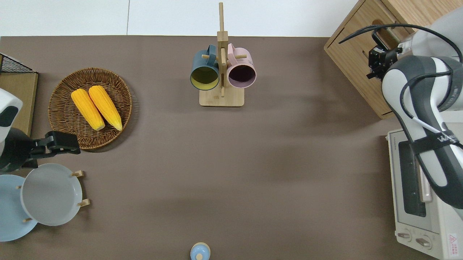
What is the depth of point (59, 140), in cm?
43.4
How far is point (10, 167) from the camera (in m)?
0.384
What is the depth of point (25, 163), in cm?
48.9
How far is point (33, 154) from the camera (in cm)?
43.1
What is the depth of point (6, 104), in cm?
34.1
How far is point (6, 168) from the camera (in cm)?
38.0
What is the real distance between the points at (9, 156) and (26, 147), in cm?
3.0
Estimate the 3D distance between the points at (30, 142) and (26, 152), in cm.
1.8
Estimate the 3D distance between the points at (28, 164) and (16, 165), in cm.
12.5
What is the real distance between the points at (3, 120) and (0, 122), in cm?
0.4
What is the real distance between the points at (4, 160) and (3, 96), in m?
0.095
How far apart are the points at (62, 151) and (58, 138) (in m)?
0.049
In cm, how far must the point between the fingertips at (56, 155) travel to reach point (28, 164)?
4.8
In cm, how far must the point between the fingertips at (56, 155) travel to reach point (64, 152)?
6.9
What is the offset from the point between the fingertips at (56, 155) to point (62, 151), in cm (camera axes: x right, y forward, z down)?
4.7, -5.2, -1.3
